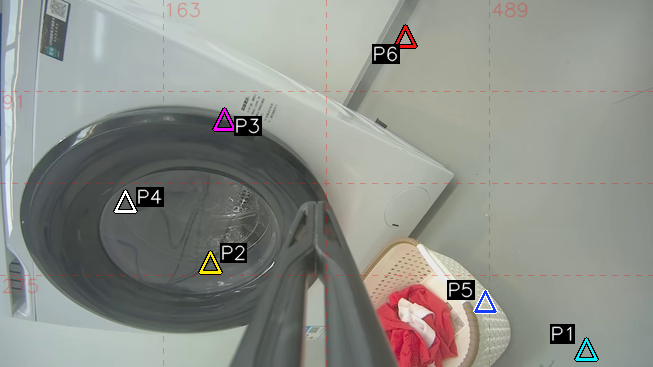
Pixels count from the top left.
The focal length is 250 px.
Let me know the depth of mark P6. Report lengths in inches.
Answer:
about 36in
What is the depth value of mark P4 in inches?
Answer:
about 15in
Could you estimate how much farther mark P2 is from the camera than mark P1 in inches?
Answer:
about 9in
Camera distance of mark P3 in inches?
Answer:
about 13in
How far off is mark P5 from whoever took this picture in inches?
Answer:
about 15in
